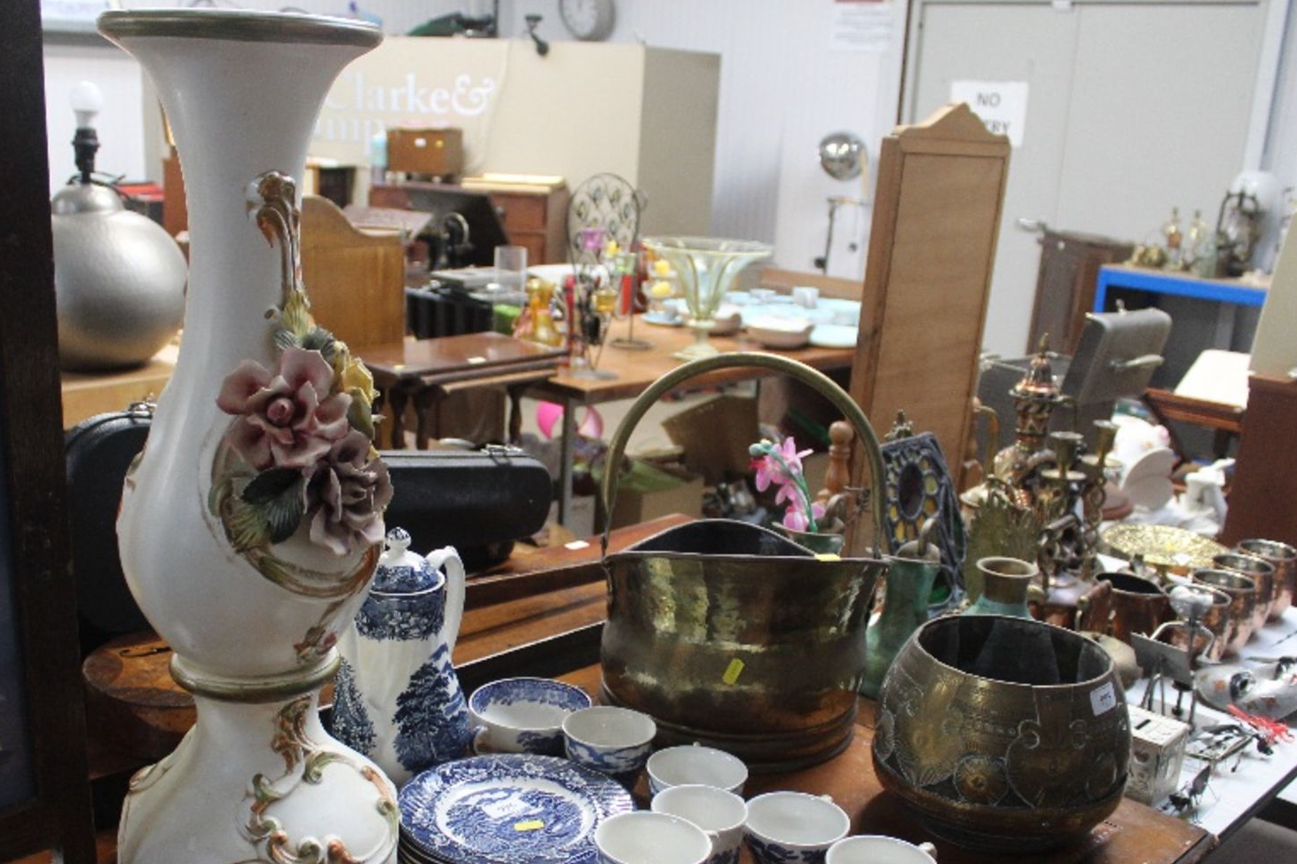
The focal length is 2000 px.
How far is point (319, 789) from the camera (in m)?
1.47
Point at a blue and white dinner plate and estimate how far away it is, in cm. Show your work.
Location: (508, 812)
Edges: (403, 817), (634, 805)
Size in the image = √((634 - 403)² + (817 - 805)²) = 231 px
Real size ≈ 18.4 cm
Depth = focal length · real size / size in the image = 2000 · 18.4 / 231 = 159.3 cm
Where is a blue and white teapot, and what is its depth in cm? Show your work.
Location: (406, 663)
Edges: (396, 783), (409, 538)
Size in the image = √((409 - 396)² + (783 - 538)²) = 245 px
Real size ≈ 20.0 cm
Depth = focal length · real size / size in the image = 2000 · 20.0 / 245 = 163.3 cm
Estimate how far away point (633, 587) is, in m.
1.75
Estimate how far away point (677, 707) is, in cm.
174.3
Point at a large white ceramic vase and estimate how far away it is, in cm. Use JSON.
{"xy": [255, 502], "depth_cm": 135.7}
